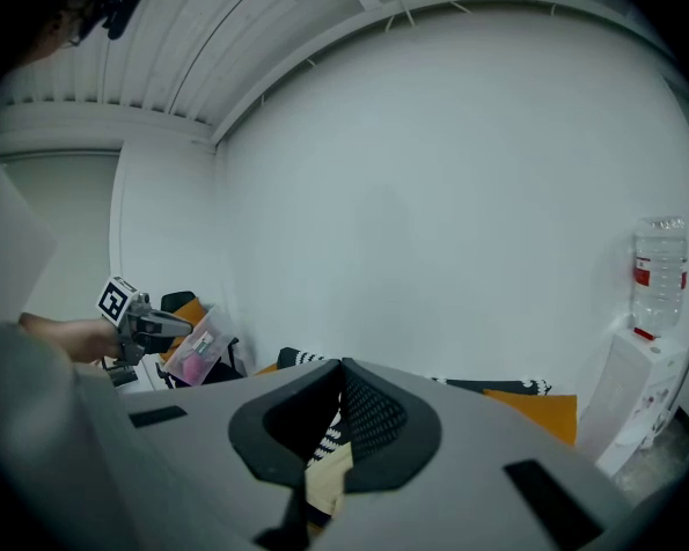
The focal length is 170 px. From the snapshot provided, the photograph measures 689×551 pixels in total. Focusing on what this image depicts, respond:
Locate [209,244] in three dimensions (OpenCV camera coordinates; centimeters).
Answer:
(-132.7, -29.9, 145.5)

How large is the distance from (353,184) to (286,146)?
2.192ft

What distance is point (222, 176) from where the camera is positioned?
1.484 m

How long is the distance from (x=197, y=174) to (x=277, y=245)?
4.486ft

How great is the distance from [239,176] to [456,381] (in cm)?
217.9

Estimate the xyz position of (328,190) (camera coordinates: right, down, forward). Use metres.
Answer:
(-0.089, -0.464, 0.896)

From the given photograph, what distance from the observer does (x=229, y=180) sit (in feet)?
4.791

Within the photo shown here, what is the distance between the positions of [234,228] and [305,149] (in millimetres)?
986

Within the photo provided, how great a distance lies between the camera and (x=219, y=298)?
1502 millimetres

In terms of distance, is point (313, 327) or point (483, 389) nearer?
point (483, 389)

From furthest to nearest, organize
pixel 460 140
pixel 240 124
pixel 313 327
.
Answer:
pixel 240 124, pixel 313 327, pixel 460 140

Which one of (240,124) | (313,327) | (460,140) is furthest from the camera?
(240,124)

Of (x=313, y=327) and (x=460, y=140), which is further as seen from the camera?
(x=313, y=327)

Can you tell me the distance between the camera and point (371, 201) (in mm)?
784

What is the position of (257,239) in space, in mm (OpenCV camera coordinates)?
(-673, -282, 1262)

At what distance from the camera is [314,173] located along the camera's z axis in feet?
3.055

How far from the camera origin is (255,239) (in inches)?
50.39

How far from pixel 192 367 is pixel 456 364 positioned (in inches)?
62.43

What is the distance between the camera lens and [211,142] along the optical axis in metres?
1.409

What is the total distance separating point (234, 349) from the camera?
1.507 m

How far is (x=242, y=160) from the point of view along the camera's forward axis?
1327 mm

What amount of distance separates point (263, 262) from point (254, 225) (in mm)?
320

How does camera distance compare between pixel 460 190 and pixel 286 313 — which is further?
pixel 286 313
